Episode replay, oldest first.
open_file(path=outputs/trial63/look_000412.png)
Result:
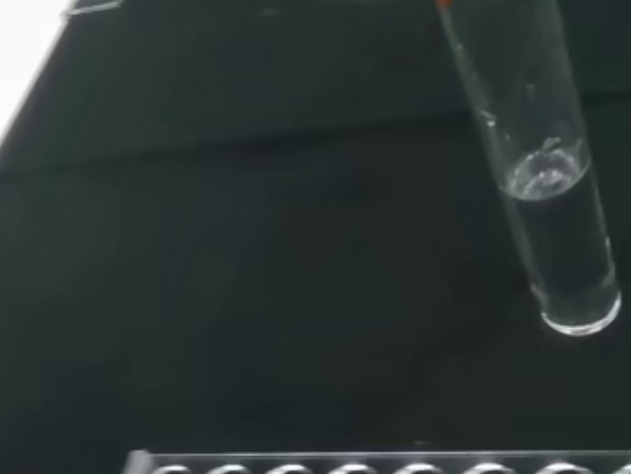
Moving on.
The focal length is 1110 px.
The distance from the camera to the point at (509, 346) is 0.483 m.
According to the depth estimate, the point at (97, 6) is 0.827 m from the camera.
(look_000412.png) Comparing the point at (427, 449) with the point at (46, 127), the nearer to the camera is the point at (427, 449).
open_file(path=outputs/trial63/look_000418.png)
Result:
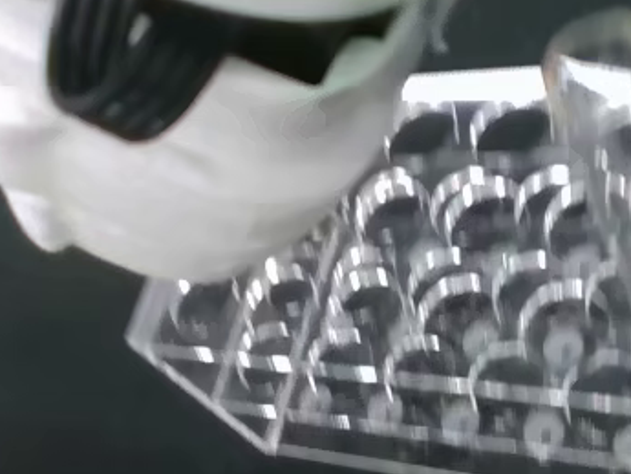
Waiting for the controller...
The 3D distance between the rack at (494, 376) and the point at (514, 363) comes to 0.006 m.
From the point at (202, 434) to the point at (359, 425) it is 0.057 m.
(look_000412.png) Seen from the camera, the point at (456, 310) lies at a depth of 0.508 m.
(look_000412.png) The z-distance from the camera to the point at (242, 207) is 0.610 m.
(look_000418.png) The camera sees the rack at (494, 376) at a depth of 0.298 m.
